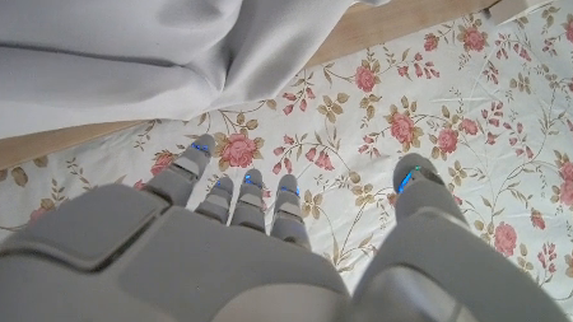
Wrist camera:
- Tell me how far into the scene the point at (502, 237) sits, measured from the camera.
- 63.2 cm
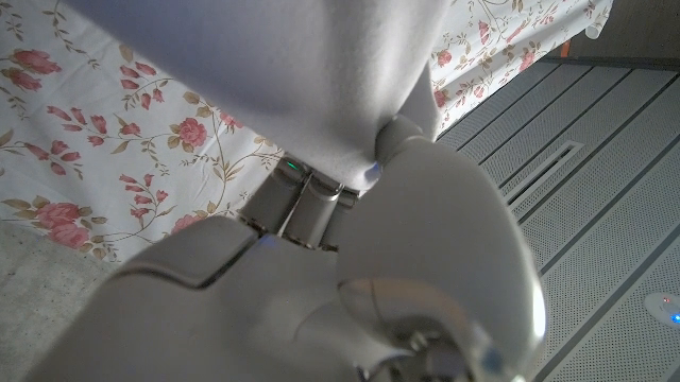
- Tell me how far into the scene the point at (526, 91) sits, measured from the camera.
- 175.0 cm
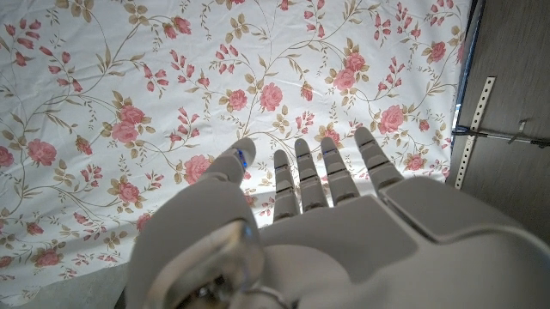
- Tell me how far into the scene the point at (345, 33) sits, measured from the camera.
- 50.0 cm
